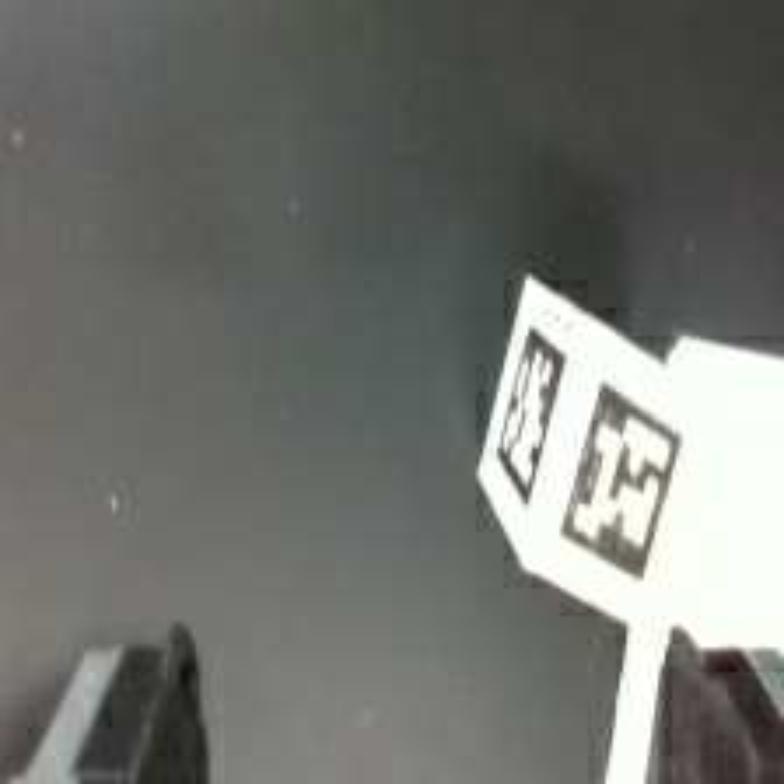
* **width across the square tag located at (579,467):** 3.9 cm
